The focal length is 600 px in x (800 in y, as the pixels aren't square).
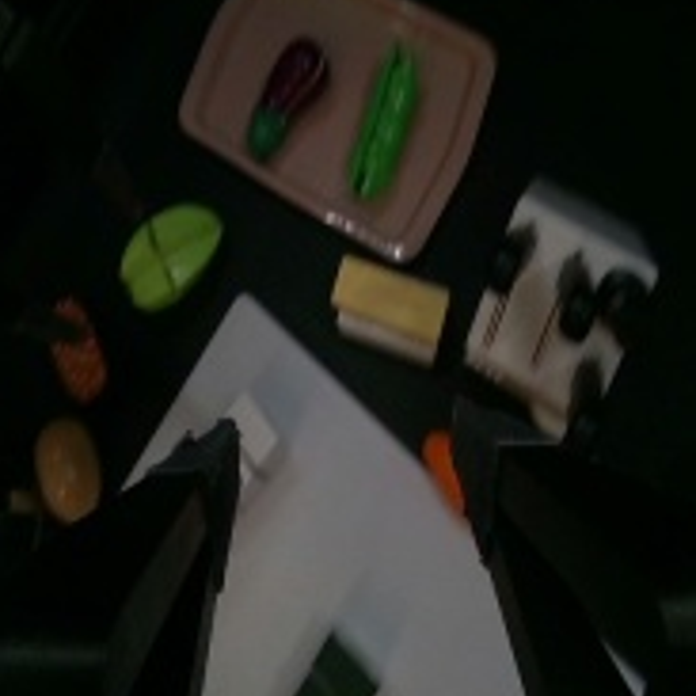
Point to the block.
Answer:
[560,302]

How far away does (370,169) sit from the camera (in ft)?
1.434

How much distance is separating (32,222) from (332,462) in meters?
0.312

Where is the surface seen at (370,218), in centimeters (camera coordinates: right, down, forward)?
(1.7, -7.3, 45.3)

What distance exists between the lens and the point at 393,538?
1.336 ft

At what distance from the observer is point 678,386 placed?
1.324 ft

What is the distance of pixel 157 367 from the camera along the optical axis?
1.505 feet

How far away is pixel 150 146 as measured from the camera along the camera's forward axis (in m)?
0.504

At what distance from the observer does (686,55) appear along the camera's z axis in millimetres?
453

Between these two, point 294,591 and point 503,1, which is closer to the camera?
point 294,591

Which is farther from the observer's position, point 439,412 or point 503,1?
point 503,1

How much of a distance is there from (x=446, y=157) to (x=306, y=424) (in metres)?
0.181

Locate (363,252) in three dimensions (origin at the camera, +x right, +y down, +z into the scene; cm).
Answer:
(1.1, -5.3, 45.3)

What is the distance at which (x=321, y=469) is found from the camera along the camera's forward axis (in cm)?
42.4

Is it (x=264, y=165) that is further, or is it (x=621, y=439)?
(x=264, y=165)

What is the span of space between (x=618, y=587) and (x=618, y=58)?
1.488ft

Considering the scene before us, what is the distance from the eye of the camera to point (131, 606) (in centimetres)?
7.6

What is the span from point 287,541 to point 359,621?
0.064m
